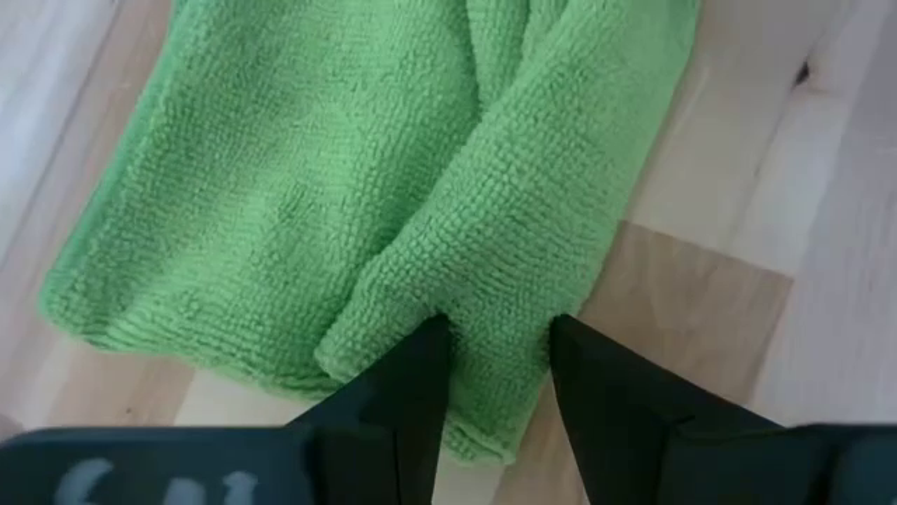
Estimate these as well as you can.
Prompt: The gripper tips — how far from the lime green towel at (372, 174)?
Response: about 5.0 centimetres

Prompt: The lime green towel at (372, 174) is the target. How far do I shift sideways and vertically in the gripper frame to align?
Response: 3.0 centimetres left; 3.6 centimetres up

